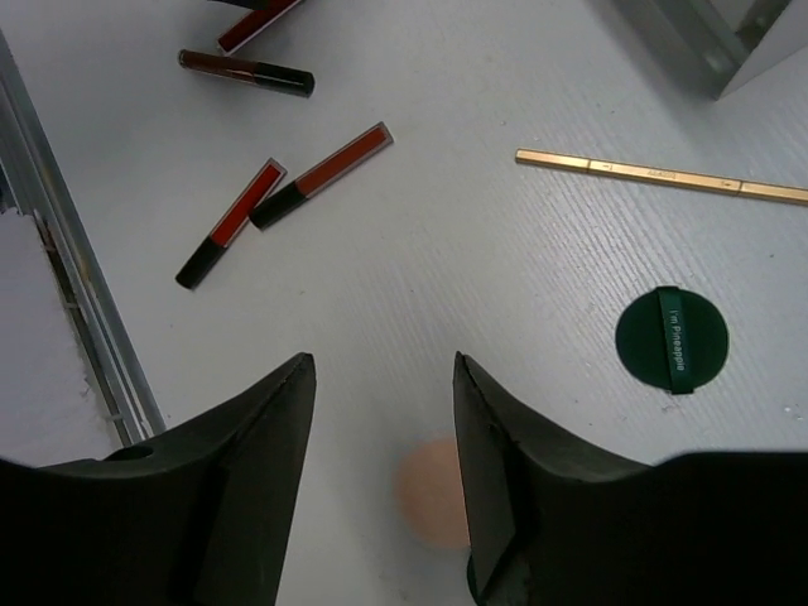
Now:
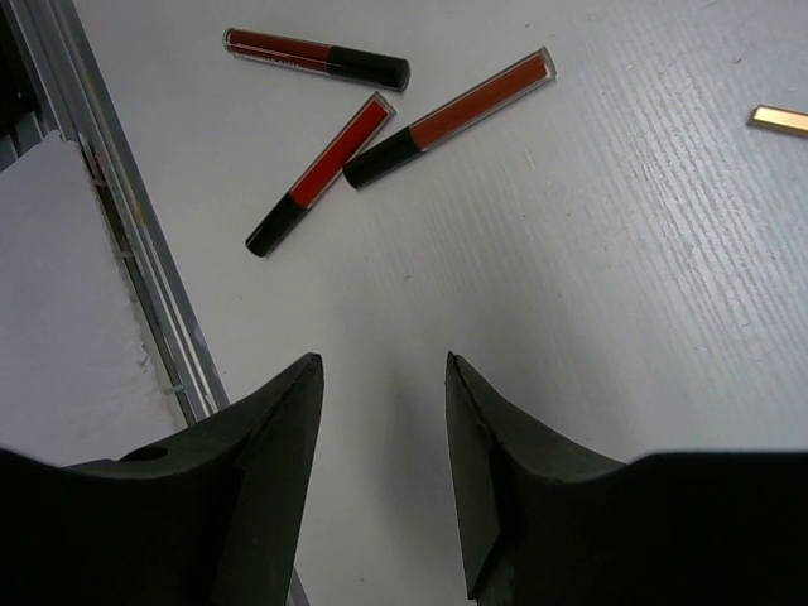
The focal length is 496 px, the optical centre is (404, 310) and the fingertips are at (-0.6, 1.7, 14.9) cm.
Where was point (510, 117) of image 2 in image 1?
[366, 169]
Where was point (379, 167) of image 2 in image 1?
[276, 211]
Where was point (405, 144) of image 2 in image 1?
[294, 192]
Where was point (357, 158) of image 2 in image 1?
[260, 206]
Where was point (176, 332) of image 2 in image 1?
[116, 369]
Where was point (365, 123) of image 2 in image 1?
[264, 180]
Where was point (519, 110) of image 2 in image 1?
[372, 164]
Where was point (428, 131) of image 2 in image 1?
[310, 183]
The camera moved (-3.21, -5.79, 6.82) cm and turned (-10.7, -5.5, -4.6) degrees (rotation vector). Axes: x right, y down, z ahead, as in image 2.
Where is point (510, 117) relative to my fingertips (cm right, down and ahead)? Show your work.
Match in image 1: (366, 169)
Lens distortion: small
With the camera's turn undone = (366, 169) rotated by (10.7, 5.5, 4.6) degrees = (429, 61)
Parallax in x = 429 - 510 = -81 px
Pixels from centre = 429 - 404 = 25 px
Depth = (focal length × move right - pixels from centre × move ahead) / parallax = (496 × (-3.21) - 25 × 6.82) / (-81) = (-1592.16 - 170.5) / (-81) = -1762.66 / (-81) = 21.8 cm
Right of the camera = (x - centre x) × depth / focal length = (510 - 404) × 21.8 / 496 = 4.7 cm
Down from the camera = (y - centre y) × depth / focal length = (117 - 310) × 21.8 / 496 = -8.5 cm
Offset = (right, down, depth) - fingertips = (4.7, -8.5, 21.8) - (-0.6, 1.7, 14.9) = (5.3, -10.2, 6.9) cm
Between the fingers? no
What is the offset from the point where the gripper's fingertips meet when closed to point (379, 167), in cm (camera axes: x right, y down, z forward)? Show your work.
Match in image 1: (276, 211)
Lens distortion: small
With the camera's turn undone = (276, 211) rotated by (10.7, 5.5, 4.6) degrees = (332, 104)
Parallax in y = 104 - 167 = -63 px
Pixels from centre = 104 - 310 = -206 px
Depth = (focal length × move down - pixels from centre × move ahead) / parallax = (496 × (-5.79) - (-206) × 6.82) / (-63) = (-2871.84 - (-1404.92)) / (-63) = -1466.92 / (-63) = 23.3 cm
Right of the camera = (x - centre x) × depth / focal length = (379 - 404) × 23.3 / 496 = -1.2 cm
Down from the camera = (y - centre y) × depth / focal length = (167 - 310) × 23.3 / 496 = -6.7 cm
Offset = (right, down, depth) - fingertips = (-1.2, -6.7, 23.3) - (-0.6, 1.7, 14.9) = (-0.6, -8.4, 8.4) cm
Between the fingers? no
